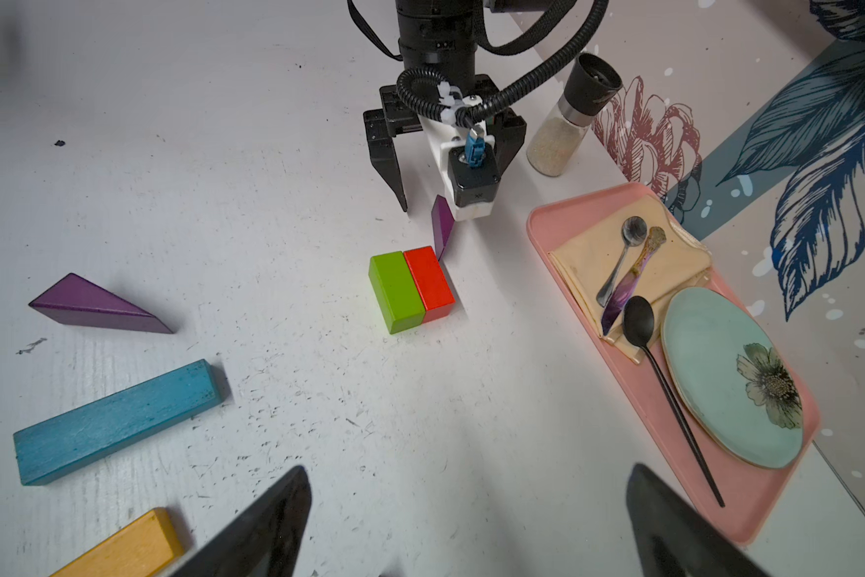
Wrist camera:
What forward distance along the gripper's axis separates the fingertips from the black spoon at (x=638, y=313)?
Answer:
~27.0 centimeters
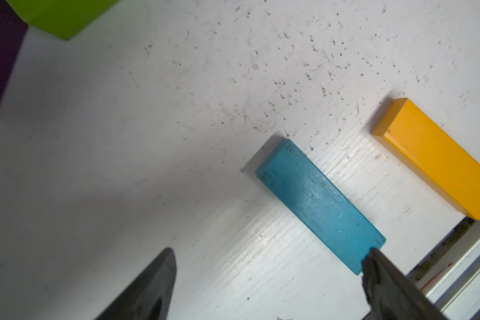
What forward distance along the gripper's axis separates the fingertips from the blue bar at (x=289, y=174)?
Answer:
~5.3 centimeters
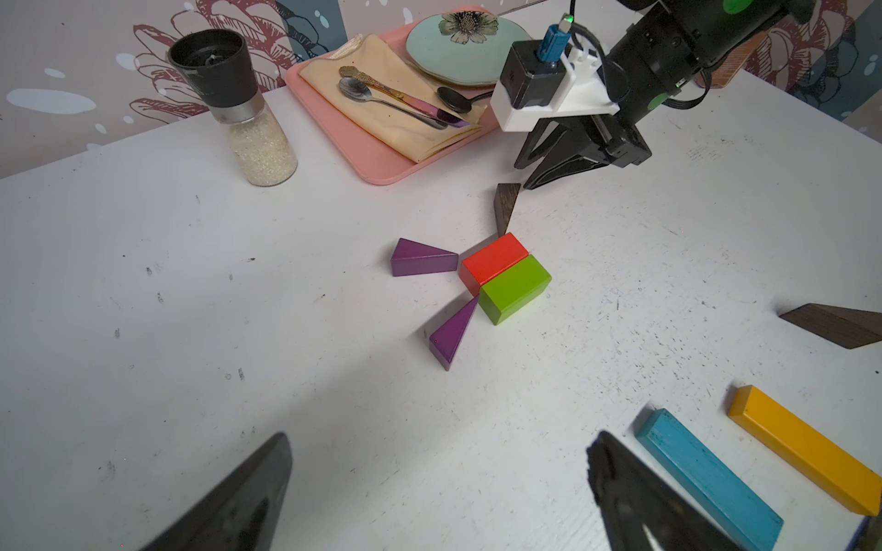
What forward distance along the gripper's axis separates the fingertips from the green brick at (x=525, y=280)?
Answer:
~18.3 centimeters
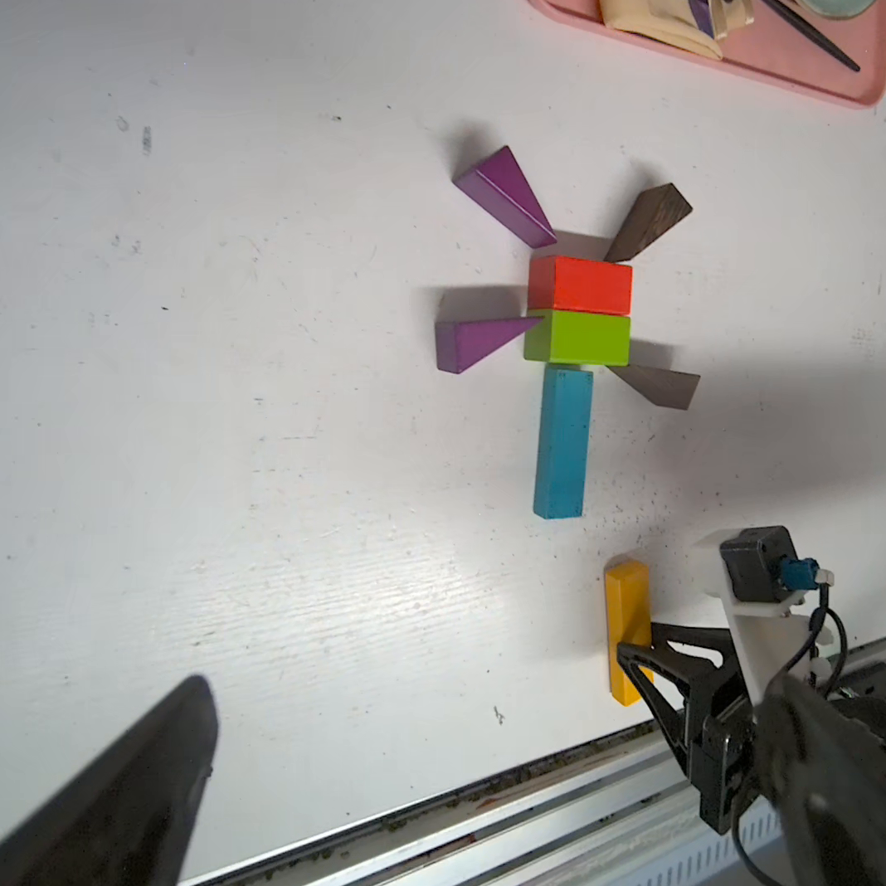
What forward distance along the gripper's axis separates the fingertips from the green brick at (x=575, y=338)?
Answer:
~25.0 centimeters
